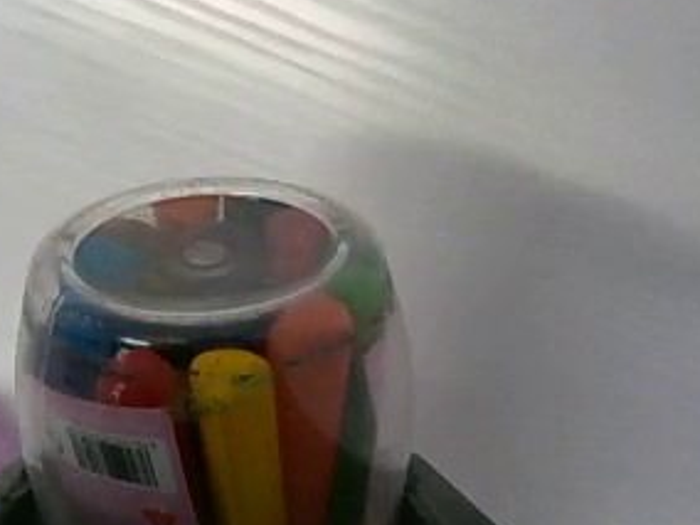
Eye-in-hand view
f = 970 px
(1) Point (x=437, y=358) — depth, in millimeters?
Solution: Around 214 millimeters.
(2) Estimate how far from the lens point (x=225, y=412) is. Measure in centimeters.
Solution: Around 11.0 centimeters.
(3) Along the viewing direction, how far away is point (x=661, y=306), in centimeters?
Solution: Around 20.5 centimeters.
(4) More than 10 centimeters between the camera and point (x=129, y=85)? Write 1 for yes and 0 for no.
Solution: 1
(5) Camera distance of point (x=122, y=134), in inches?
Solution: Around 8.5 inches.
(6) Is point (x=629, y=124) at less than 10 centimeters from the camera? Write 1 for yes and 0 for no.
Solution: 0
